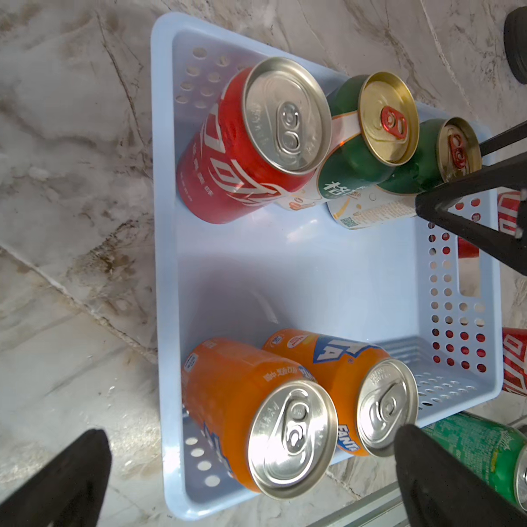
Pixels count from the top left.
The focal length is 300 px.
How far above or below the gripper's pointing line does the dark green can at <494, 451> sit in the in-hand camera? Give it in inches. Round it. down by 6
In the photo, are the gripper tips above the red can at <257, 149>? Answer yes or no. No.
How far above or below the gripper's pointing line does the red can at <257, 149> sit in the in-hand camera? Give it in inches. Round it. up by 3
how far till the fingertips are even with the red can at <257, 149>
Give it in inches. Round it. 3
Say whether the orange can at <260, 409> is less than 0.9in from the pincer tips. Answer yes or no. No.
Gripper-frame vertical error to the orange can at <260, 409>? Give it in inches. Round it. down by 1
